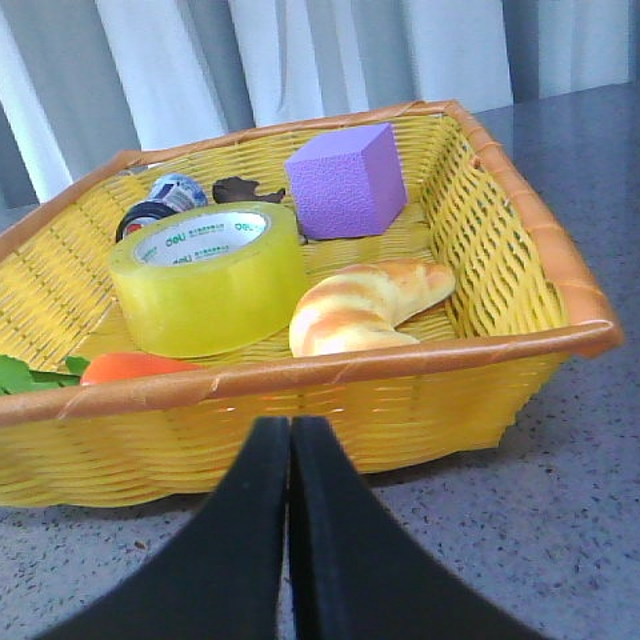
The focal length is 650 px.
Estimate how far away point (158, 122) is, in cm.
75.7
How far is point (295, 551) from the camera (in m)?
0.080
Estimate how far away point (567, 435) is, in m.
0.257
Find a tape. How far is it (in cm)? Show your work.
Position in the image: (210, 276)
Edge pixels: (120, 304), (302, 256)
Size in the image = sqrt((302 - 120)**2 + (304 - 256)**2) = 188 px
Real size ~ 10.5 cm
Depth = focal length * real size / size in the image = 650 * 10.5 / 188 = 36.3 cm
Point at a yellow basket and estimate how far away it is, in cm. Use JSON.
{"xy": [268, 380], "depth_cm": 19.2}
